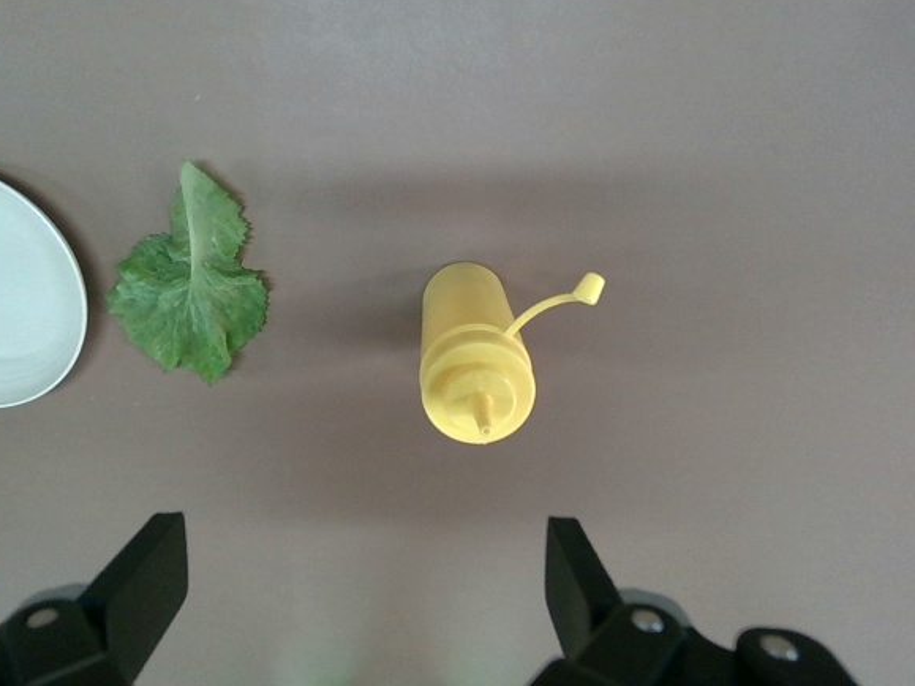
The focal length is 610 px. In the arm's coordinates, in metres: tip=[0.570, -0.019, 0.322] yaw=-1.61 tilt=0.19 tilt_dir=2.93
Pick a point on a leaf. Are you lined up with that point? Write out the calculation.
Leaf: at (185, 302)
Where the gripper would land: (408, 260)
Offset right in the picture ≈ -0.172 m
Offset up in the picture ≈ -0.029 m
Picture right, in the arm's axes = (cos(yaw), sin(yaw)) = (cos(-1.61), sin(-1.61)) = (-0.039, -0.999)
Picture up, in the arm's axes = (-sin(yaw), cos(yaw)) = (0.999, -0.039)
Move = offset right × picture right + offset up × picture up = -0.172 × (-0.039, -0.999) + (-0.029) × (0.999, -0.039) = (-0.022, 0.173) m
Target = tip + move = (0.570, -0.019) + (-0.022, 0.173) = (0.548, 0.154) m
Distance to move = √((-0.022)² + 0.173²) = 0.174 m
Lined up (within 0.02 m)? 0.174 ≥ 0.02, so no
